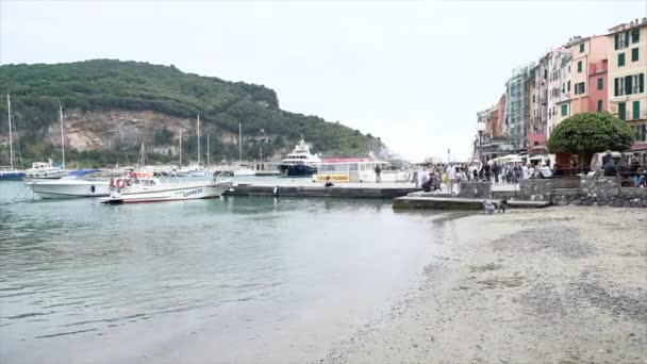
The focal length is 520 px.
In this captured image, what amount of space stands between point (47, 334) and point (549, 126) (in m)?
63.4

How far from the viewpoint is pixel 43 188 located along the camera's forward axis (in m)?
52.0

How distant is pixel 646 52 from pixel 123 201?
43846mm

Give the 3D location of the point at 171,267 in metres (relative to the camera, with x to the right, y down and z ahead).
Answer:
(-4.46, 2.52, 15.38)

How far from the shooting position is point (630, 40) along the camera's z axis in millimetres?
41594

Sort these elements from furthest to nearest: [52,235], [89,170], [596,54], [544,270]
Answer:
[89,170], [596,54], [52,235], [544,270]

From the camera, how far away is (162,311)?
10508 millimetres

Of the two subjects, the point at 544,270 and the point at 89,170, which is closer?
the point at 544,270

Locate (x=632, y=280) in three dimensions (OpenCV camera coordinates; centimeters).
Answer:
(599, 191, 1013)

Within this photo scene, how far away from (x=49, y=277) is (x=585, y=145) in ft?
85.4

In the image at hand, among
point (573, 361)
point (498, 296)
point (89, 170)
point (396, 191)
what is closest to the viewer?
point (573, 361)

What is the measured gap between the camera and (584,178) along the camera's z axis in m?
24.0

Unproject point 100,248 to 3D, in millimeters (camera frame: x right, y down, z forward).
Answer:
(-8462, 2525, 19844)

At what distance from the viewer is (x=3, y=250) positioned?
65.6ft

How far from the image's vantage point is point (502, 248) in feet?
49.2

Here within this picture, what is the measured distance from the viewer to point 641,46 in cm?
4072

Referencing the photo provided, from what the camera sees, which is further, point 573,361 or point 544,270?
point 544,270

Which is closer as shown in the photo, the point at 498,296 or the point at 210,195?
the point at 498,296

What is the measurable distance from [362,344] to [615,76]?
44393 millimetres

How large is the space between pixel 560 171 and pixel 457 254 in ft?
51.5

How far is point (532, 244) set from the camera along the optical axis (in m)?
15.2

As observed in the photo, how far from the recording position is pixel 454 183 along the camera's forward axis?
33562mm

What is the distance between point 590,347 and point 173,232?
20632 millimetres
